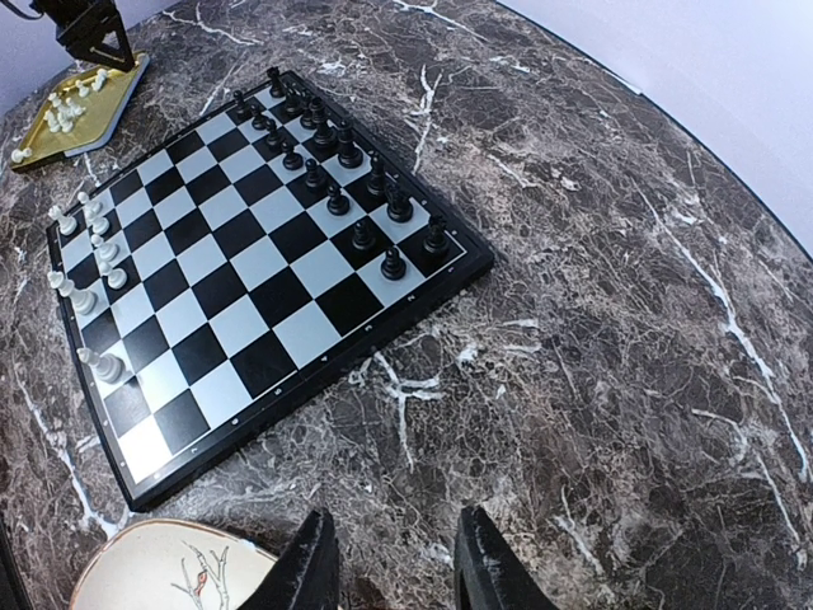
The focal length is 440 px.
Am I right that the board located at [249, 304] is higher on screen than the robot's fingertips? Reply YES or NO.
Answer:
YES
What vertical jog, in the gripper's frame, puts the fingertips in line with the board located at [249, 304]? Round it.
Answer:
down 3 centimeters
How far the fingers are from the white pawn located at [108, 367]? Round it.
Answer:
24 centimeters
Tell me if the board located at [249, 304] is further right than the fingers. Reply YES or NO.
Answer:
NO
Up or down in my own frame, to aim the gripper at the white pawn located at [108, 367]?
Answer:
down
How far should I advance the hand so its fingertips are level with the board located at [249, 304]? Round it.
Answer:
18 centimeters
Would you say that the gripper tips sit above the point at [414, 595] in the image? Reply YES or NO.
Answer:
YES
